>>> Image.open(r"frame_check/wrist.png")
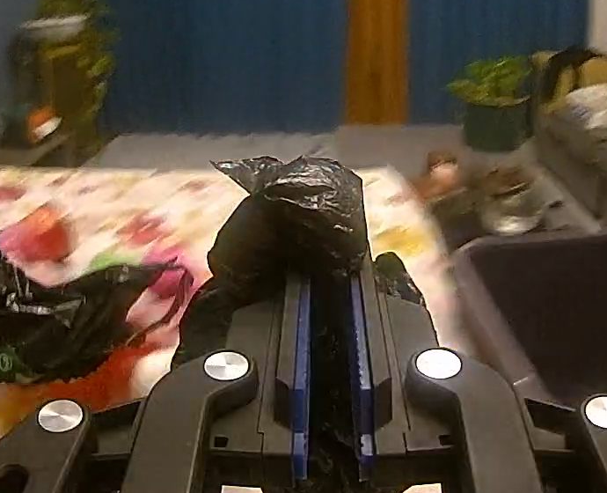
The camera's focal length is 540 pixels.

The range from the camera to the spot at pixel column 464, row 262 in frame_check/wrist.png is 0.4 m.
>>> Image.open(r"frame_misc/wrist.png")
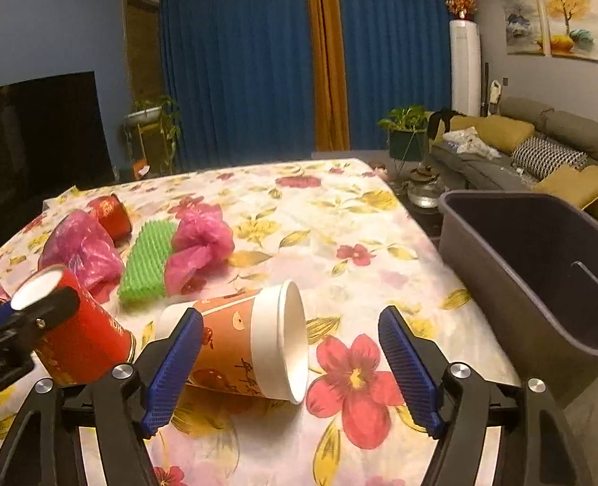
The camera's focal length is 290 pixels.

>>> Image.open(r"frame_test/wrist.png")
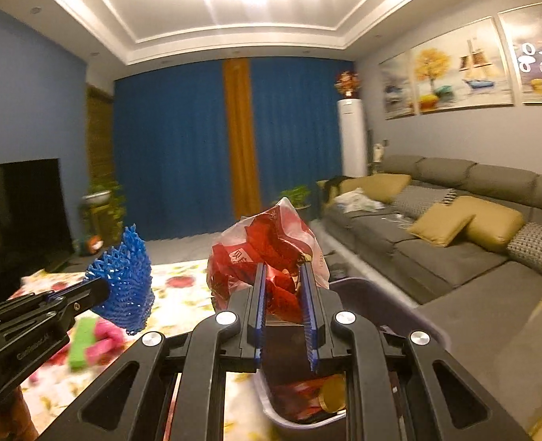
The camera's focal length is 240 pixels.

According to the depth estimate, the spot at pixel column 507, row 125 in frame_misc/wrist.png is 1.9 m from the camera.
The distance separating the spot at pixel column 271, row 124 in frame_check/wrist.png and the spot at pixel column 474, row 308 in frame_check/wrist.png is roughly 3.1 m.
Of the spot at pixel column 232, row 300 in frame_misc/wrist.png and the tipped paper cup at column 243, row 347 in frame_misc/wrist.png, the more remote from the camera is the spot at pixel column 232, row 300 in frame_misc/wrist.png.
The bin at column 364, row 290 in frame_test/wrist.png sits 0.4 m from the camera.
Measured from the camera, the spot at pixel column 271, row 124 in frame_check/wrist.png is 3.4 m away.
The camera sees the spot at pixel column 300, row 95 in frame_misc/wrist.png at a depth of 2.8 m.
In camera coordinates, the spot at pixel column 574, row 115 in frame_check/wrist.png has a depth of 2.2 m.
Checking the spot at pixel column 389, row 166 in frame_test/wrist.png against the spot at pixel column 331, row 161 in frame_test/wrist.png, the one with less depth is the spot at pixel column 389, row 166 in frame_test/wrist.png.
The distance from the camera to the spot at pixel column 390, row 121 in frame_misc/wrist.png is 1.3 m.
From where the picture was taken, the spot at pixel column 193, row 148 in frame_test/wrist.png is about 3.0 m away.
